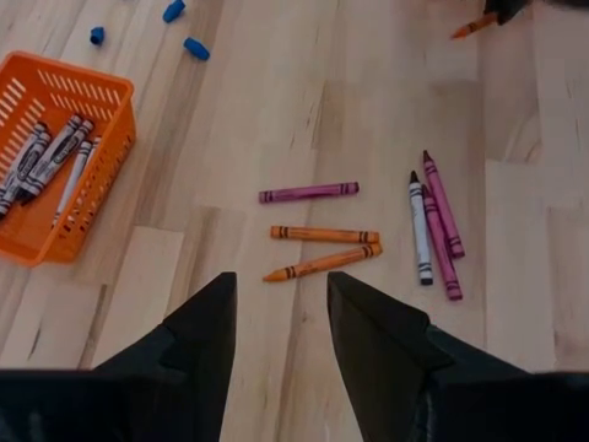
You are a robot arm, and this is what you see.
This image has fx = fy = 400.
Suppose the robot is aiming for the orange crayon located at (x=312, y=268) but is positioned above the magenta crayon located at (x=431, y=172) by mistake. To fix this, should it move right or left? Left
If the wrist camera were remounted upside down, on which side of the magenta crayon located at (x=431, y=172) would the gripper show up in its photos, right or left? Right
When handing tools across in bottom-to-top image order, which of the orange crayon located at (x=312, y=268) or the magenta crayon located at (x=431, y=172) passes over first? The orange crayon
